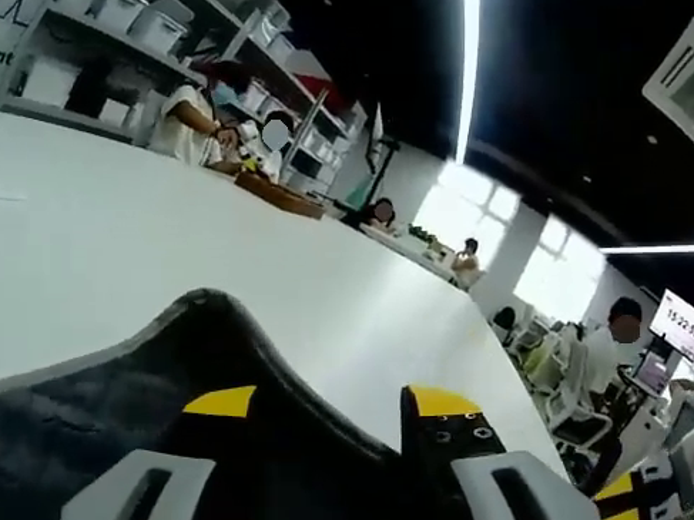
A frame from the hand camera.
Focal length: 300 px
Point (329, 248) and the white counter seen at (80, 255) sit about 0.60 m from each other.
The camera's distance to the white counter seen at (80, 255) comes out to 0.16 m.
In camera coordinates, point (515, 299) has a depth of 4.63 m.
The nearer to the camera, of point (282, 10) and point (261, 210), is point (261, 210).
The distance between the lens and point (301, 96) is 2.95 m.
The vector from point (282, 10) to point (261, 210) has a length of 2.40 m.
From where the picture was taken, point (446, 53) is about 2.50 m away.
